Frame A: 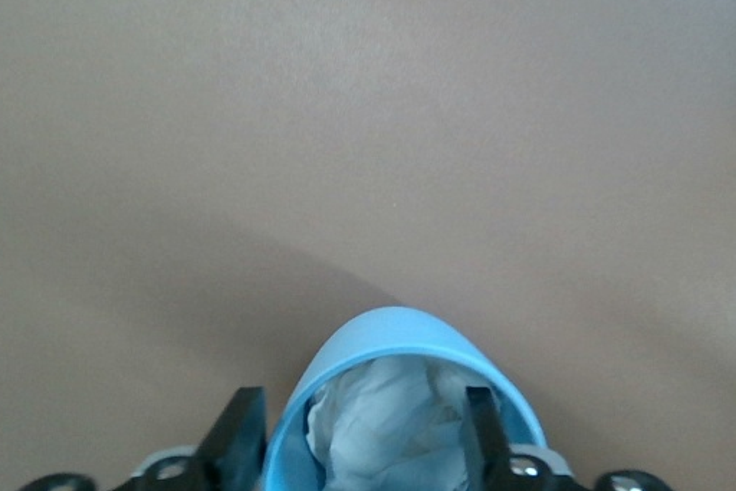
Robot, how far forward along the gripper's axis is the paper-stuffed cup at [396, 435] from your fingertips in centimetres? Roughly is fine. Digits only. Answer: 2
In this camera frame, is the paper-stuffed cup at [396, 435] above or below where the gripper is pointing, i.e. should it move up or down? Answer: down
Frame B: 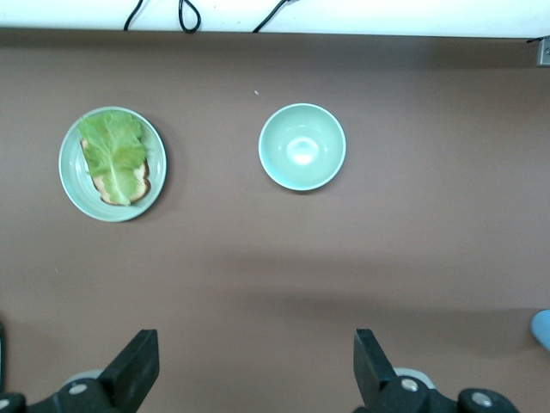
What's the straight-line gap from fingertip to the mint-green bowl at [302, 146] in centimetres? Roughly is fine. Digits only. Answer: 43
